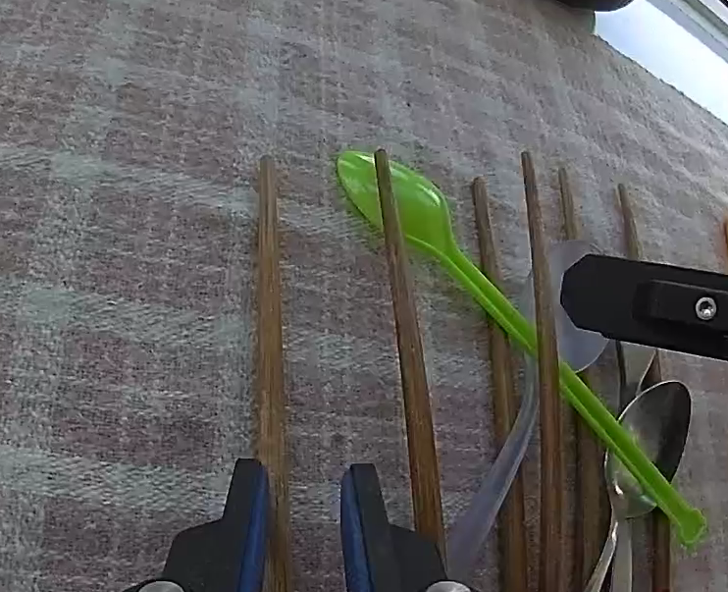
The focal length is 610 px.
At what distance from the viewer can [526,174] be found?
22.9 centimetres

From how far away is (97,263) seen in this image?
13.7cm

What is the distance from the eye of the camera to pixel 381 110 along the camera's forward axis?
206 mm

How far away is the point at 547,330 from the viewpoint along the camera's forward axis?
0.183m

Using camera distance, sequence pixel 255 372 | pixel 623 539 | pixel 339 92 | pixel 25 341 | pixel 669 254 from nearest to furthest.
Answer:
1. pixel 25 341
2. pixel 255 372
3. pixel 623 539
4. pixel 339 92
5. pixel 669 254

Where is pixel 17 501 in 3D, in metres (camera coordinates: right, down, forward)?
(-0.072, 0.043, 0.106)

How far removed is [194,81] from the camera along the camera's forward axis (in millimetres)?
175

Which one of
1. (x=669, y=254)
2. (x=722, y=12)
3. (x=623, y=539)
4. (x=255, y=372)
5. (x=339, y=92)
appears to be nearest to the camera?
(x=255, y=372)

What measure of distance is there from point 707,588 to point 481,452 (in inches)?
5.02

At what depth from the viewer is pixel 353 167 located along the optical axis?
0.184 meters

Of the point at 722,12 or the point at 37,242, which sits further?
the point at 722,12

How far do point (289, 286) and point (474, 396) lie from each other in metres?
0.062

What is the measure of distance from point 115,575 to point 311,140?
136 mm

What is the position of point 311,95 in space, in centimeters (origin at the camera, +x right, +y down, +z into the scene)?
(-1.6, -6.7, 19.4)

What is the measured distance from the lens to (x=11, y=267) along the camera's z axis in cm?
12.6

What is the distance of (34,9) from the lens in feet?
0.522

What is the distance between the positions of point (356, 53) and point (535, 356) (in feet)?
0.415

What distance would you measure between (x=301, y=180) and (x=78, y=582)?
0.125 metres

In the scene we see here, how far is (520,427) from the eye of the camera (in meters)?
0.168

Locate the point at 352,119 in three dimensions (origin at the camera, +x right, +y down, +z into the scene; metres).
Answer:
(-0.003, -0.059, 0.198)

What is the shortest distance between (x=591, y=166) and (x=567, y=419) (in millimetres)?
128

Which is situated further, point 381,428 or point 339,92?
point 339,92

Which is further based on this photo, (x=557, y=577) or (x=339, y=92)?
(x=339, y=92)
